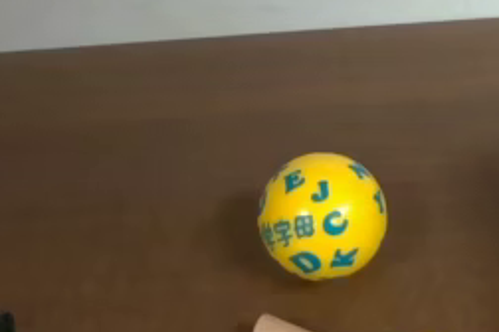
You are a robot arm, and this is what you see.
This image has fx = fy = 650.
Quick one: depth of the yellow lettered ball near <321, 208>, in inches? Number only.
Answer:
12.6
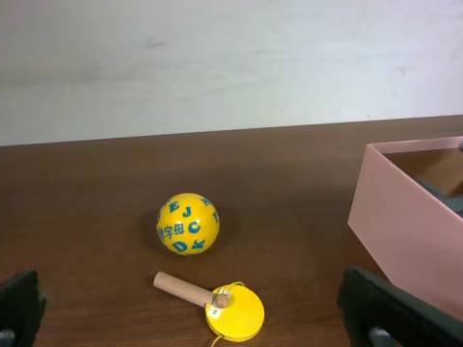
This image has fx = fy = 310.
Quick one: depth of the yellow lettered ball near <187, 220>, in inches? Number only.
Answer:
11.9
